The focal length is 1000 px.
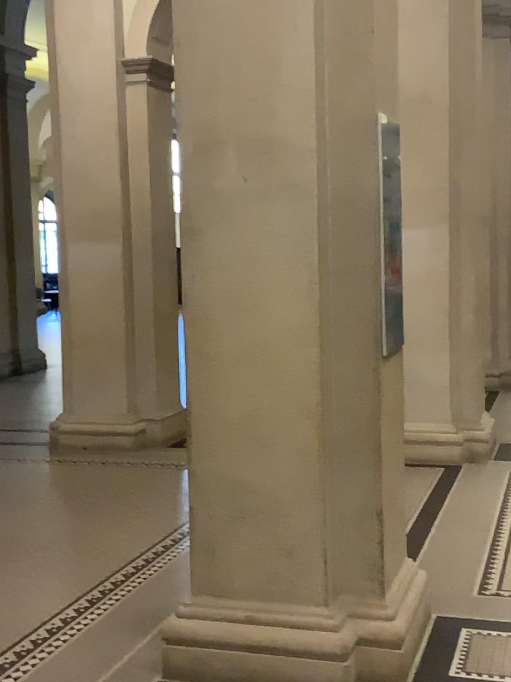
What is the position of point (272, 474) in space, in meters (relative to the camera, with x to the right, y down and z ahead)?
(0.06, 0.49, 3.70)

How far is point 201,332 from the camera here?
3741mm

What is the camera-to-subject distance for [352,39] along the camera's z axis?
360cm

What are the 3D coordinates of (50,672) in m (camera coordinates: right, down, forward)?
(-0.77, 1.24, 3.78)

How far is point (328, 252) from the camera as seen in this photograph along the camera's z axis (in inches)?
144

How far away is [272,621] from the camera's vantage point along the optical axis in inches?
147

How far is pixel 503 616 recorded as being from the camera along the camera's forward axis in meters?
4.19

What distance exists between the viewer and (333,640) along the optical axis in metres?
3.63

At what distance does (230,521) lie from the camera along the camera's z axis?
3.77 metres

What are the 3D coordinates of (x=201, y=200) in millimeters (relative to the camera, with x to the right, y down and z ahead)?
(-198, -514, 3665)

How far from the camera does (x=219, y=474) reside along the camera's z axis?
376cm

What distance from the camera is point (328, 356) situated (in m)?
3.69
